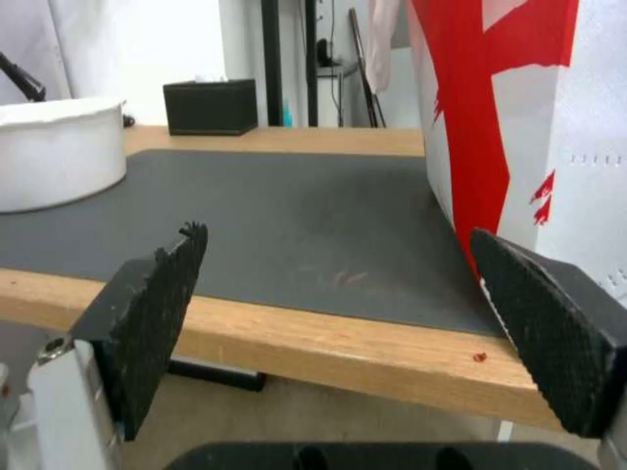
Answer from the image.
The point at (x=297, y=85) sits 155 centimeters from the camera.
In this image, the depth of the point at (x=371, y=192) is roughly 46 centimeters.
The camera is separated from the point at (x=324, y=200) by 44 centimeters.
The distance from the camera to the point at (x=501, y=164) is 20 centimeters.
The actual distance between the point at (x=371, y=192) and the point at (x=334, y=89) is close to 162 centimeters.
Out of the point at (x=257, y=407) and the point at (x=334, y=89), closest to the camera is the point at (x=257, y=407).
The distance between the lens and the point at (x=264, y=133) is 81 centimeters.
